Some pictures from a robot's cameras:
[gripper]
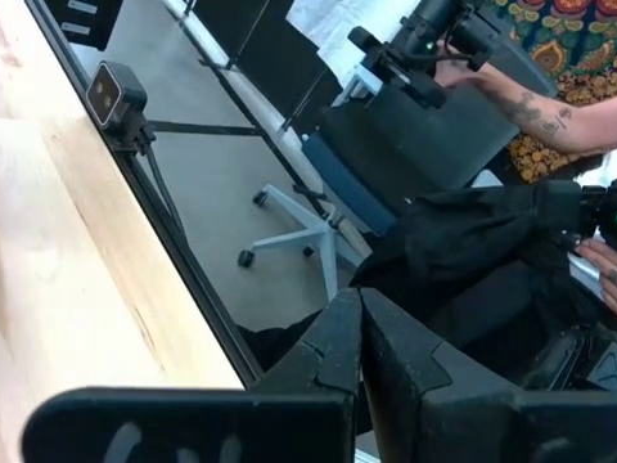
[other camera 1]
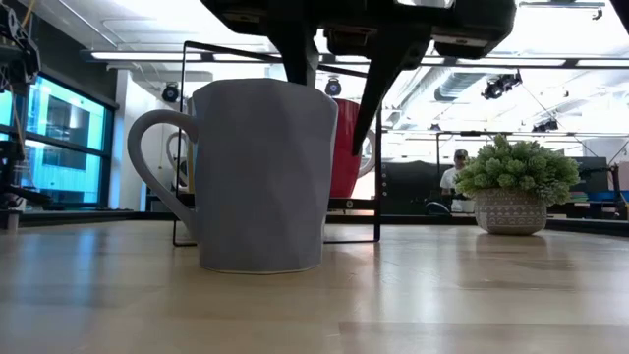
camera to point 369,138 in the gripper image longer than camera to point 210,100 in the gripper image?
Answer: No.
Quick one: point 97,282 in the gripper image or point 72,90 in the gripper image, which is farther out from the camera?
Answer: point 72,90 in the gripper image
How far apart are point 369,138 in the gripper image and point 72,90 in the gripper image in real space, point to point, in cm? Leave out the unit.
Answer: 111
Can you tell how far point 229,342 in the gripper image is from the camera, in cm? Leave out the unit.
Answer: 33
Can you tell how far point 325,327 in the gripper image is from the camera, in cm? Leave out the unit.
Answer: 8
